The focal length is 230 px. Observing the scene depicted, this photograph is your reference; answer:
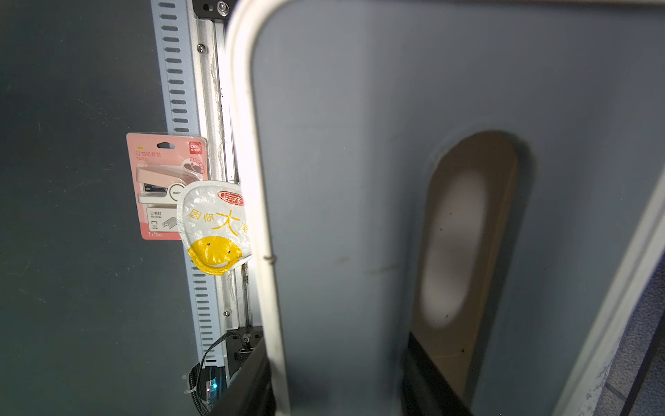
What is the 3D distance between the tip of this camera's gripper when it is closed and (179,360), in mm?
428

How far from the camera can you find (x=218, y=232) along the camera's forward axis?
24.6 cm

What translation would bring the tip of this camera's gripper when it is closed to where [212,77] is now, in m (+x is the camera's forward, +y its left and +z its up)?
(0.199, 0.157, 0.206)

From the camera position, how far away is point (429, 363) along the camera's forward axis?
0.071 m

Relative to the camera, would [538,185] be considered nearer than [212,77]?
Yes

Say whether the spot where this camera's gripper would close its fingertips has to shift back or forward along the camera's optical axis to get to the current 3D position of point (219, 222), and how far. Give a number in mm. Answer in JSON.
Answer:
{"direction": "forward", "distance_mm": 148}

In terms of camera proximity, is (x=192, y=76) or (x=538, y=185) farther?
(x=192, y=76)

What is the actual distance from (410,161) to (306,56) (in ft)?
0.108

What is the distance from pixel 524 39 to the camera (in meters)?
0.051

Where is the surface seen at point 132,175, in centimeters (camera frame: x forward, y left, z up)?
(31.2, 27.4, 4.4)

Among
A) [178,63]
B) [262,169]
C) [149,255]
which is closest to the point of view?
[262,169]

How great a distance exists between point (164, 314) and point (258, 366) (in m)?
0.396

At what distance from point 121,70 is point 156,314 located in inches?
12.56

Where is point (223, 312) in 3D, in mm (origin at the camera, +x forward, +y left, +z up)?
(375, 181, -154)

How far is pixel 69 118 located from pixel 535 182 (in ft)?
1.509

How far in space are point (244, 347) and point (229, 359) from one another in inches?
1.00

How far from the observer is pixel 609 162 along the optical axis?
2.47 inches

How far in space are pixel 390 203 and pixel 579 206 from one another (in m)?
0.056

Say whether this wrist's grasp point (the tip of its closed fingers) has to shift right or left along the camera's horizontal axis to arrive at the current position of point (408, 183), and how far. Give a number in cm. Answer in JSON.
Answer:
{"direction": "right", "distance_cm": 1.8}

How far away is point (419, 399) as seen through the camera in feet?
0.219

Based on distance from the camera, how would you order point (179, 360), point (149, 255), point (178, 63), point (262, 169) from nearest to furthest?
point (262, 169) → point (178, 63) → point (149, 255) → point (179, 360)

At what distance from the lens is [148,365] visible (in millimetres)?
379

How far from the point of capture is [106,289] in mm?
343

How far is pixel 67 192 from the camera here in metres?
0.309

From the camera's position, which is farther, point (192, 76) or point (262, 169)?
point (192, 76)

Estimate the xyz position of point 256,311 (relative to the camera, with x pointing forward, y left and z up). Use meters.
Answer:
(0.385, 0.132, -0.157)

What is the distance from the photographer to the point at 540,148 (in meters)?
0.060
